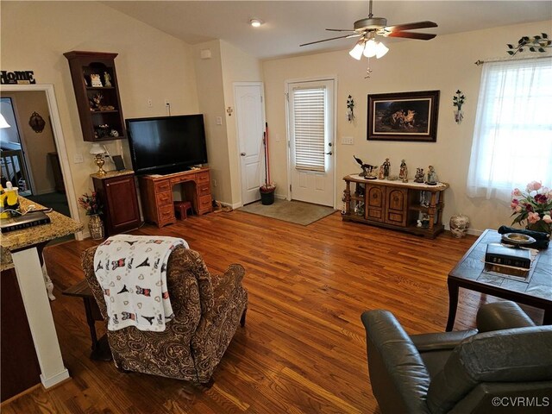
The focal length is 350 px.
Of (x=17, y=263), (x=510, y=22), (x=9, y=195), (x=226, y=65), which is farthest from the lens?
(x=226, y=65)

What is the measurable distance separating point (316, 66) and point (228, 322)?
456 centimetres

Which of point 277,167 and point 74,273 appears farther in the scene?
point 277,167

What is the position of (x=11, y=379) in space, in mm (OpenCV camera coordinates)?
(-1682, 1100, 2246)

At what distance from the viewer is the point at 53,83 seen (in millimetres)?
4590

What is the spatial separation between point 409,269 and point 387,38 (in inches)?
120

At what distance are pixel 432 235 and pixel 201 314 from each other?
355cm

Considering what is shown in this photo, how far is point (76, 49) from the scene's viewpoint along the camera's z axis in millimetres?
4746

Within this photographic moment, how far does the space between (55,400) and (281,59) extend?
18.2ft

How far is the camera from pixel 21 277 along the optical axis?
6.87 ft

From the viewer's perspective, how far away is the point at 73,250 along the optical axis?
4684 mm

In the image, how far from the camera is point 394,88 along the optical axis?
4.95 meters

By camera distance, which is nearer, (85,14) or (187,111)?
(85,14)

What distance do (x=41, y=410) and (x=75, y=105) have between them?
156 inches

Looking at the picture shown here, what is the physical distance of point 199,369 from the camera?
85.0 inches

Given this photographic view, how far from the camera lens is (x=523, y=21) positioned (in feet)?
12.4

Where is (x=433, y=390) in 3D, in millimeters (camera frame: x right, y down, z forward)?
(565, 658, 1268)

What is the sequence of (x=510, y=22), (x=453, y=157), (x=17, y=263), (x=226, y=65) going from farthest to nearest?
(x=226, y=65), (x=453, y=157), (x=510, y=22), (x=17, y=263)

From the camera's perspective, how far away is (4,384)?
7.30 feet

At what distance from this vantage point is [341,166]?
5820 mm

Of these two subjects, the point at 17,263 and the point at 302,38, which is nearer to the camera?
the point at 17,263

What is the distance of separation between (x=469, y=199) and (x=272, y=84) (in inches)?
147

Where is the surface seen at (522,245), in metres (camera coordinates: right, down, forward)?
(1.94, 0.30, 2.78)
